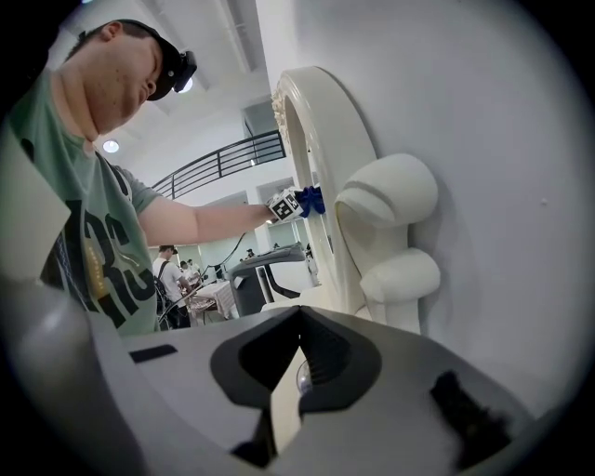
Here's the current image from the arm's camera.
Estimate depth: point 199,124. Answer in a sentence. Point 199,124 lies at roughly 2.77m from the camera.
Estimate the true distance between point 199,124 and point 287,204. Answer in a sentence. Taking depth into account, point 199,124 and point 287,204 are 4.70m apart.
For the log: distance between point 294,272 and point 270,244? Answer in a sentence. From point 294,272 to point 270,244 it is 1.65m.
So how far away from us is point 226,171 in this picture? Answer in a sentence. In camera coordinates, point 226,171 has a depth of 2.77m.
